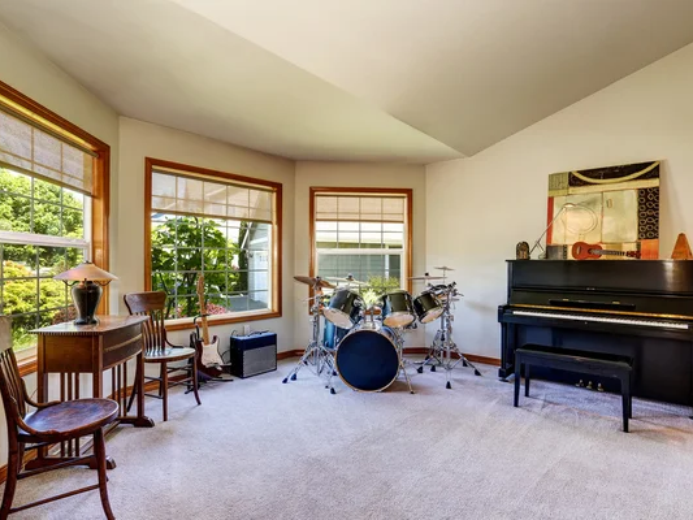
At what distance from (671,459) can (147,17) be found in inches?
154

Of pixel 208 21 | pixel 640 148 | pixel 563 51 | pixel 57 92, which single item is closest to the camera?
pixel 208 21

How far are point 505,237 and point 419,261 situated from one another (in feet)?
3.62

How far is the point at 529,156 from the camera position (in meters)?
4.50

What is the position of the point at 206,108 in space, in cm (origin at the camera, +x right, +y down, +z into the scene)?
(-118, -127, 346)

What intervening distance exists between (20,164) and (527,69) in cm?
363

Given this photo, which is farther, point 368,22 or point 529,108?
point 529,108

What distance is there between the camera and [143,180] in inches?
148

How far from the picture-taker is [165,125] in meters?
3.86

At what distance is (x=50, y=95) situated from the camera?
8.61ft

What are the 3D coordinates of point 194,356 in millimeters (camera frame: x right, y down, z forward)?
(-1242, 790, 3357)

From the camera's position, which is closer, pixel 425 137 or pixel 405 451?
pixel 405 451

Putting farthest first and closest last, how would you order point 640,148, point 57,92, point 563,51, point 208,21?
point 640,148 → point 563,51 → point 57,92 → point 208,21

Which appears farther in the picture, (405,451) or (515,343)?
(515,343)

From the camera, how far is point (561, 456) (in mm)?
2552

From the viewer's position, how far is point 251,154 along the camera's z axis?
15.3 ft

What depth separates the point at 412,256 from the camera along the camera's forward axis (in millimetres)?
5285

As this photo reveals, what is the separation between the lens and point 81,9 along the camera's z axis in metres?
2.10

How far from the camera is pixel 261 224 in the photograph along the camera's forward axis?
4.89 meters

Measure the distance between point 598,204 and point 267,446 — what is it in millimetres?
3637

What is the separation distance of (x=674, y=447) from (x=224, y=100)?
398cm

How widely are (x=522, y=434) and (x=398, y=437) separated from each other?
2.79ft

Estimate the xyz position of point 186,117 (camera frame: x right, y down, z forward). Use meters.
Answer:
(-1.42, -1.26, 3.65)
